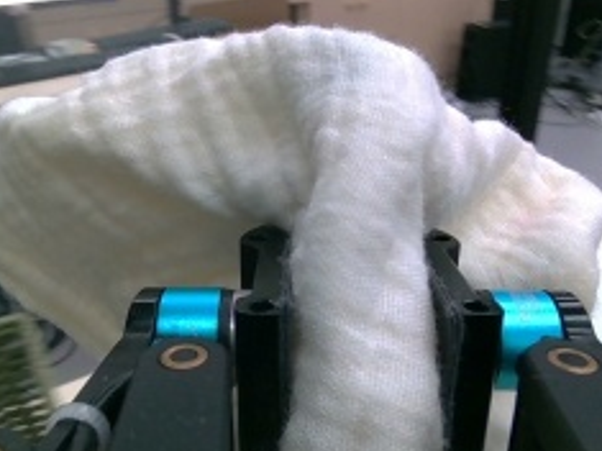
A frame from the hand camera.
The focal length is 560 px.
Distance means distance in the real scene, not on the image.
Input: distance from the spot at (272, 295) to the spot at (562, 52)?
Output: 407.0 cm
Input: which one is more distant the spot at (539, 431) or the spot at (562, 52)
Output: The spot at (562, 52)
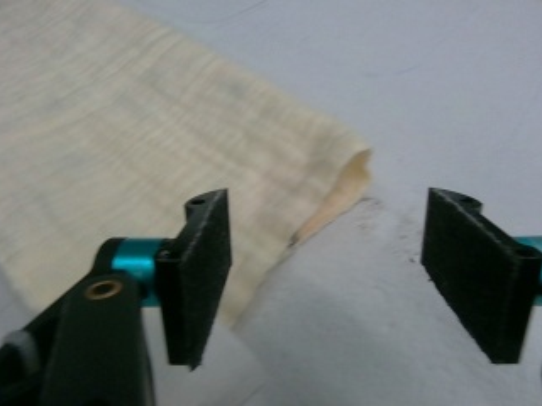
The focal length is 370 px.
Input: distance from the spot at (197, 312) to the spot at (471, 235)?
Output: 6.0 cm
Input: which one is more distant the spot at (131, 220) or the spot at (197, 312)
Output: The spot at (131, 220)
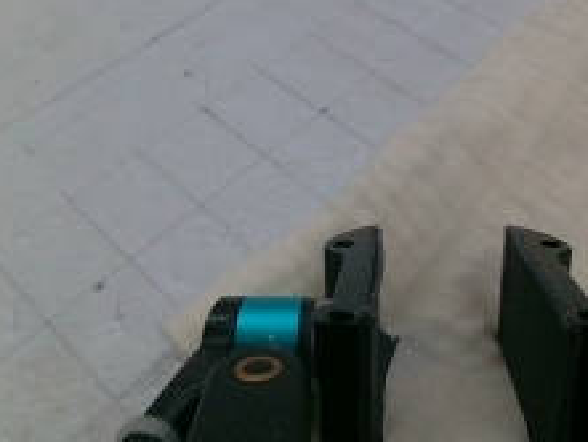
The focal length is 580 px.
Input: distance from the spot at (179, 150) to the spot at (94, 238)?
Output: 3.0 cm
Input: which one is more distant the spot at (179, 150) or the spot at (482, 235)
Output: The spot at (179, 150)
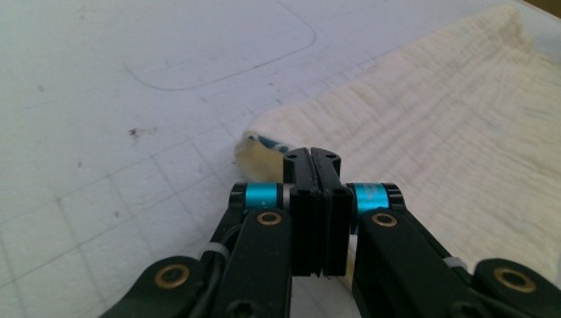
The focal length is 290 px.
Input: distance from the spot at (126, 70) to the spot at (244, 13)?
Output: 10.9 cm
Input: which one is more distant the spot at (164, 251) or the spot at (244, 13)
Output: The spot at (244, 13)
